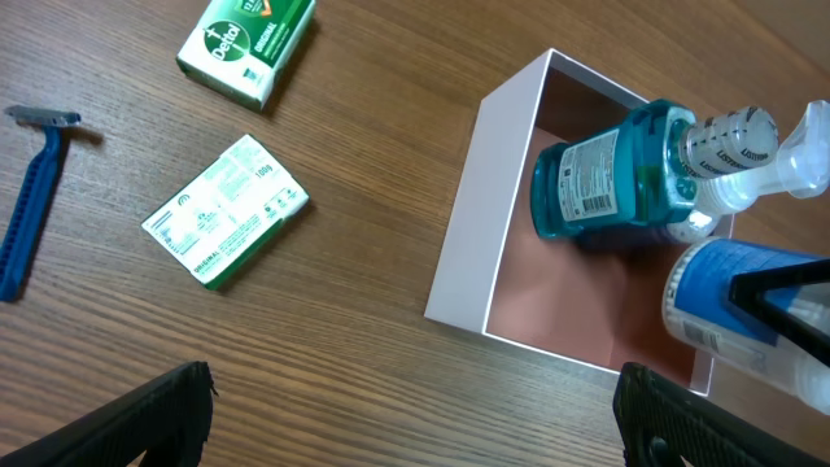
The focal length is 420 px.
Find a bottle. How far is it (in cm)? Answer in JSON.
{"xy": [615, 179], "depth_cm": 27.2}
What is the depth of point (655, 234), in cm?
29.6
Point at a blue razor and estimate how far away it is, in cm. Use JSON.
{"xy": [53, 121], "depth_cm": 23.6}
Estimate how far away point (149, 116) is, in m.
0.27
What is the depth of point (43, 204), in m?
0.25
